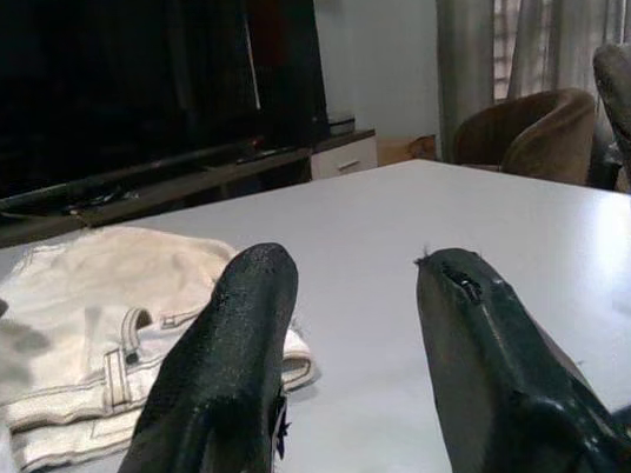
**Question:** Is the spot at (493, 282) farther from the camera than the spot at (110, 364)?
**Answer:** No

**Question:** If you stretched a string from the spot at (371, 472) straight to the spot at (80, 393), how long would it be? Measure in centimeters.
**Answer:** 18.2

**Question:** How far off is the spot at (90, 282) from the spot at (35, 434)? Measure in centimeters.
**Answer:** 26.4

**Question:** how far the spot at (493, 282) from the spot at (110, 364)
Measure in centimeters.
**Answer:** 29.5

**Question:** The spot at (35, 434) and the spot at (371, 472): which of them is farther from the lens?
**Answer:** spot at (35, 434)

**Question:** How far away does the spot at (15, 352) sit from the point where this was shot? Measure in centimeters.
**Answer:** 32.6

